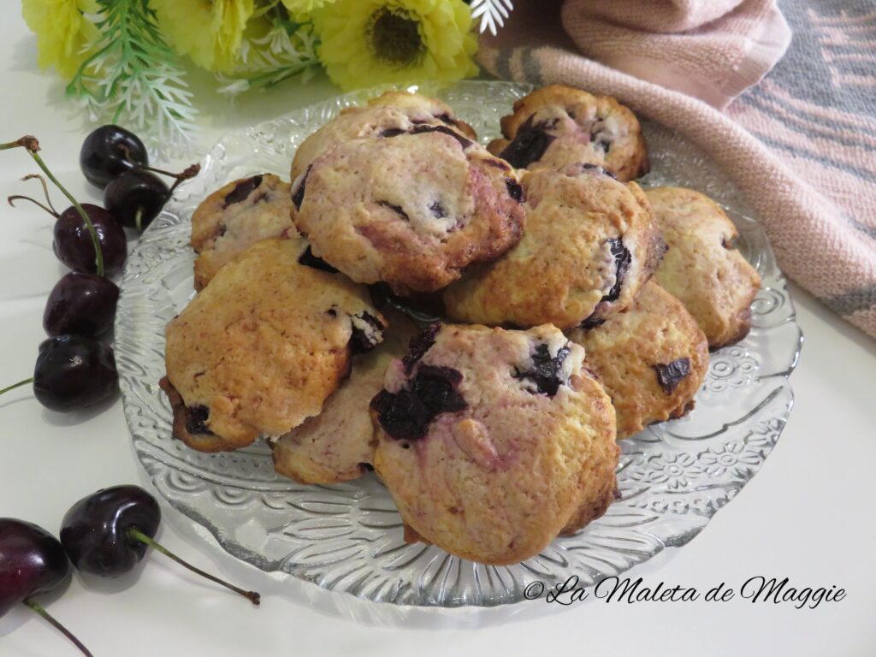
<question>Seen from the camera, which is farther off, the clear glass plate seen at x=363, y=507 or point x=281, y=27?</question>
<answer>Point x=281, y=27</answer>
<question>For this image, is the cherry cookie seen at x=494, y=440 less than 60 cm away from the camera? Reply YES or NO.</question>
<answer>YES</answer>
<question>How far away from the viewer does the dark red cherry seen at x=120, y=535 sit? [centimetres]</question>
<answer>30.5 cm</answer>
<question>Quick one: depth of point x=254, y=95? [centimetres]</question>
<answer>45.8 cm</answer>
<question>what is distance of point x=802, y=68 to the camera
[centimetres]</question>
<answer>45.3 cm</answer>
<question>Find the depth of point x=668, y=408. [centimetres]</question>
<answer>32.2 cm</answer>
